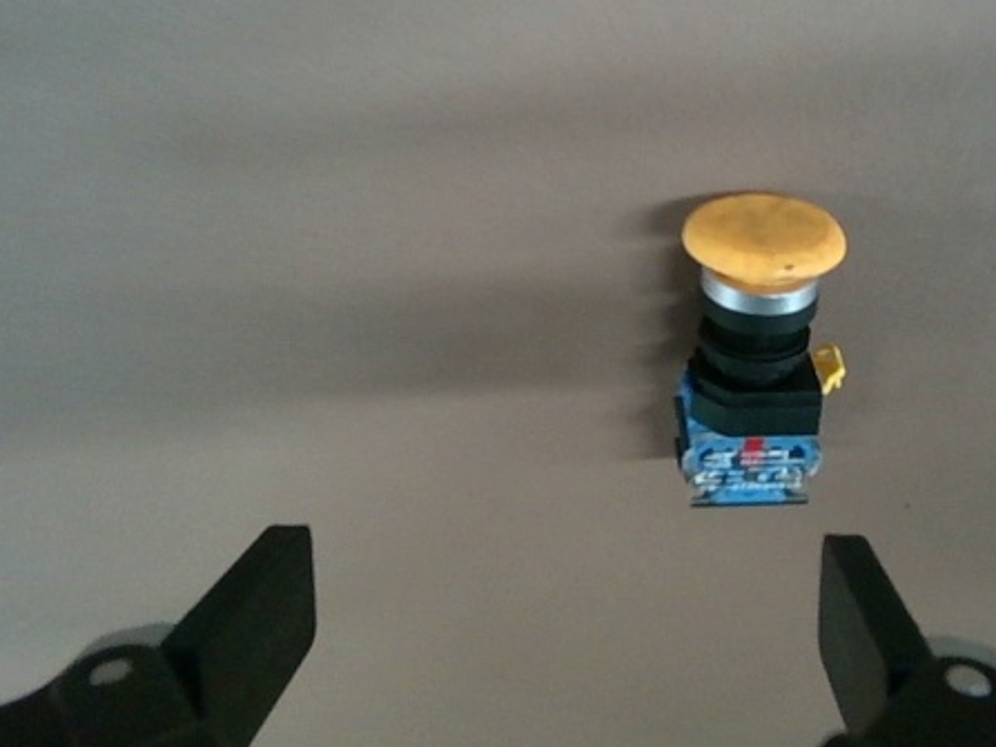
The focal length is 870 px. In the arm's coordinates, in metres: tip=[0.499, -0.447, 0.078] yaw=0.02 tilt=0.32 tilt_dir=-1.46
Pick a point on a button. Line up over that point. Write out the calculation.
Button: pixel (760, 360)
Spot straight below the gripper: (574, 360)
Error right in the picture ≈ 0.046 m
Error up in the picture ≈ 0.016 m
Picture right, in the arm's axes = (cos(yaw), sin(yaw)) = (cos(0.02), sin(0.02)) = (1.000, 0.020)
Picture up, in the arm's axes = (-sin(yaw), cos(yaw)) = (-0.020, 1.000)
Move = error right × picture right + error up × picture up = 0.046 × (1.000, 0.020) + 0.016 × (-0.020, 1.000) = (0.046, 0.017) m
Target = tip + move = (0.499, -0.447) + (0.046, 0.017) = (0.545, -0.430) m
Length of the move = √(0.046² + 0.017²) = 0.049 m
Already lined up (within 0.02 m)? 0.049 ≥ 0.02, so no
